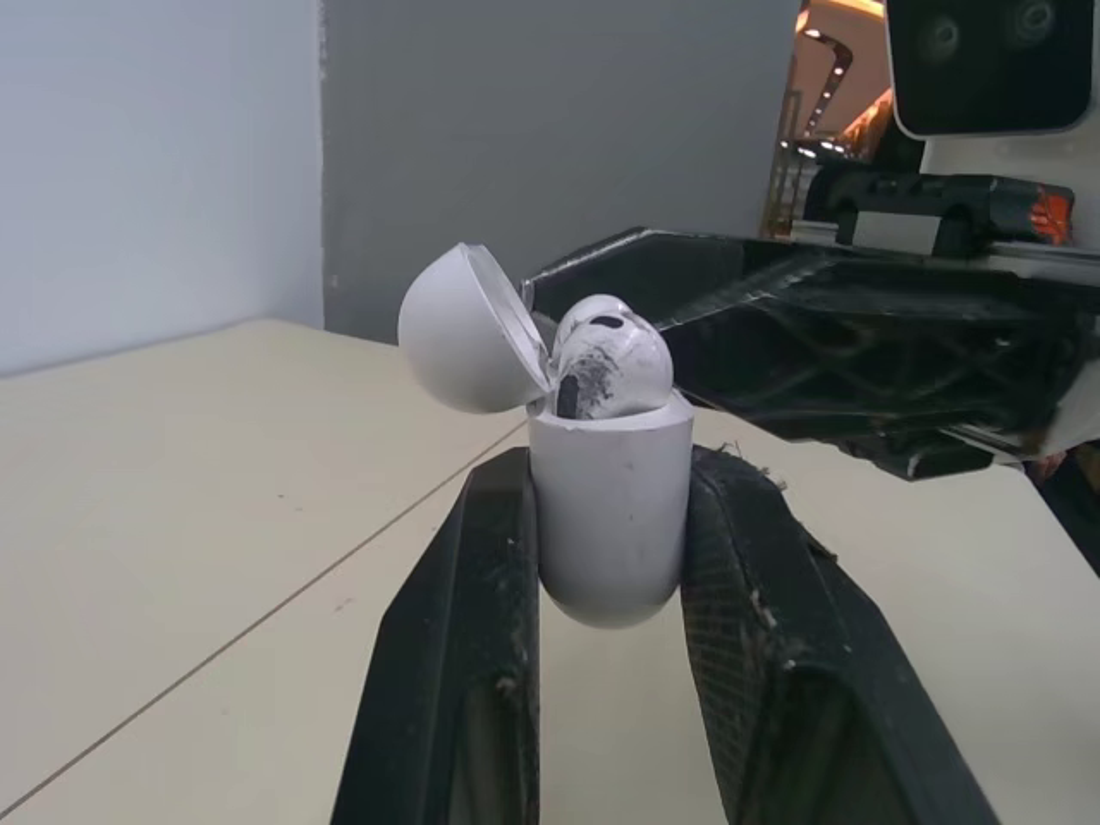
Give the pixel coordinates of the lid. column 461, row 332
